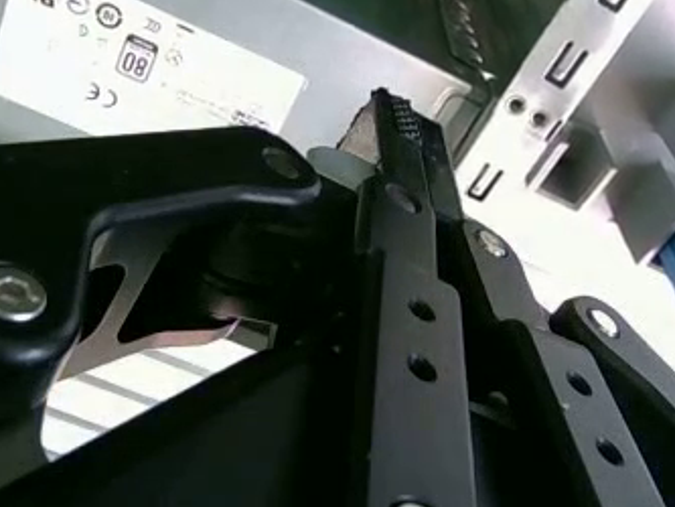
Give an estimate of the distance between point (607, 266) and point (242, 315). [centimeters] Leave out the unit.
35.9

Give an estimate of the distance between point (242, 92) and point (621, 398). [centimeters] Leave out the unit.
13.9

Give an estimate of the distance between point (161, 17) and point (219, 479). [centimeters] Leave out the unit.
15.7

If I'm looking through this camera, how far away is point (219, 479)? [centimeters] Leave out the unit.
7.1

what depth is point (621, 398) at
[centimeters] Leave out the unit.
10.5

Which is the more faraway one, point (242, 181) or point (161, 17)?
point (161, 17)

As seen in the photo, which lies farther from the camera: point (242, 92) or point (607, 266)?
point (607, 266)

